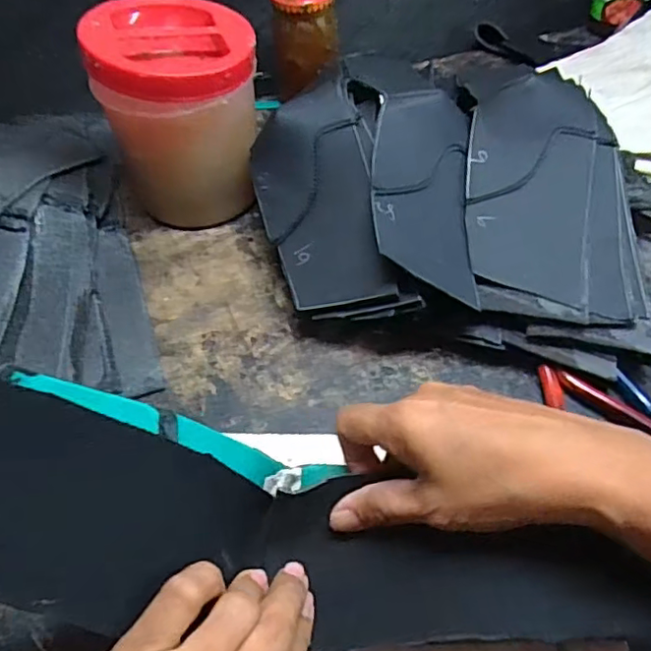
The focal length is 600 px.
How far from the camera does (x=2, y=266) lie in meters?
0.416

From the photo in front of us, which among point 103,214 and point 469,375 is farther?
point 103,214

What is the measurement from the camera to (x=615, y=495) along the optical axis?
0.755 ft

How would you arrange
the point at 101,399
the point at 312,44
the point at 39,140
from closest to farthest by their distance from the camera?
the point at 101,399
the point at 39,140
the point at 312,44

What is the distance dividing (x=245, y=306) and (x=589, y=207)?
0.834ft

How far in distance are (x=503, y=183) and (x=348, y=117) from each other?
11.9 centimetres

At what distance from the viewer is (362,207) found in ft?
1.333

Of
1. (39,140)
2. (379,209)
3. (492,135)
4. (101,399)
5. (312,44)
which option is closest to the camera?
(101,399)

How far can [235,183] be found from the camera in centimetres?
48.0

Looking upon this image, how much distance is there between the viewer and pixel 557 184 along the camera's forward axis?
0.419 m

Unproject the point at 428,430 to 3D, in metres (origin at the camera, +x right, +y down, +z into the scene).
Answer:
(0.045, 0.046, 0.262)

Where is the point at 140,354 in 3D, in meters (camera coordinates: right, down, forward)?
(-0.130, 0.020, 0.419)

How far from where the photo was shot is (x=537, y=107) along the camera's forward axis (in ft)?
1.409

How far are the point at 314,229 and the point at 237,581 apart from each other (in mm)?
240

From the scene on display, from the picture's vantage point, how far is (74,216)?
460 mm

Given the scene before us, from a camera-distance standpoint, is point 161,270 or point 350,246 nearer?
point 350,246

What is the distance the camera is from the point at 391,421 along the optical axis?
0.897ft

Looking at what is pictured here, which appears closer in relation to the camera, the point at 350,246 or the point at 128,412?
the point at 128,412

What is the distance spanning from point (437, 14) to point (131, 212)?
42.1cm

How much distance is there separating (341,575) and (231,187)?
0.313 metres

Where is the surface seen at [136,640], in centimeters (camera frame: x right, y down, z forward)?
(-7.0, 11.7, 22.2)

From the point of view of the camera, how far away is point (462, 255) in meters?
0.401

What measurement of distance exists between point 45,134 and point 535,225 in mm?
421
